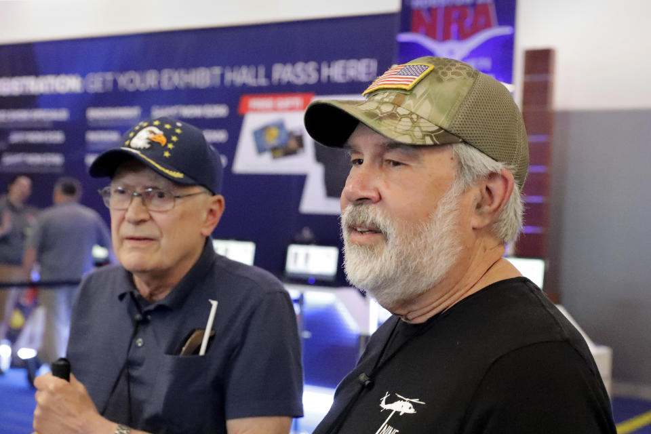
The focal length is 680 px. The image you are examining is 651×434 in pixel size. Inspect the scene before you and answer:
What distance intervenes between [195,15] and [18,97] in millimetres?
2484

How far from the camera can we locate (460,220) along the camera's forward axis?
1.06 metres

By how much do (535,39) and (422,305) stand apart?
5.13 metres

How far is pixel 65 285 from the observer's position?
4512 millimetres

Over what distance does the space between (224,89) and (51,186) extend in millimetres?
2350

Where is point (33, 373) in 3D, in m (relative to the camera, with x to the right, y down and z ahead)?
(-2.37, 1.27, 5.50)

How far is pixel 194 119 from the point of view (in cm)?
684

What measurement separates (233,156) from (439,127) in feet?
18.6

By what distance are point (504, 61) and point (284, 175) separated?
90.5 inches

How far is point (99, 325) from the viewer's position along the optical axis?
1.73 meters

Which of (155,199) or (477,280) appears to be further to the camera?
(155,199)

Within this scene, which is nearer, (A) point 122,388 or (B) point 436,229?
(B) point 436,229

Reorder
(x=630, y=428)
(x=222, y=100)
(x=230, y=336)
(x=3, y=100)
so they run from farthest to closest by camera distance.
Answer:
1. (x=3, y=100)
2. (x=222, y=100)
3. (x=630, y=428)
4. (x=230, y=336)

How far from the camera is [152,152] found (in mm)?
1635

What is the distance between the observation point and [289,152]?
6.29 meters

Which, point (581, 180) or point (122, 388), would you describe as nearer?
point (122, 388)

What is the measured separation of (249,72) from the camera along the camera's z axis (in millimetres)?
6594

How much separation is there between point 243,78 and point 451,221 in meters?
5.82

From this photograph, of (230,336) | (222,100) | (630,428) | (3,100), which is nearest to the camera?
(230,336)

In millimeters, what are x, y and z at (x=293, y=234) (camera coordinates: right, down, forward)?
(-290, 165, 6223)

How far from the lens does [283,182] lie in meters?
6.32

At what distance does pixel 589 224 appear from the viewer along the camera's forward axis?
554 cm

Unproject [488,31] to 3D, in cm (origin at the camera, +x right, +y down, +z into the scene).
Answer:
(122, -138, 504)
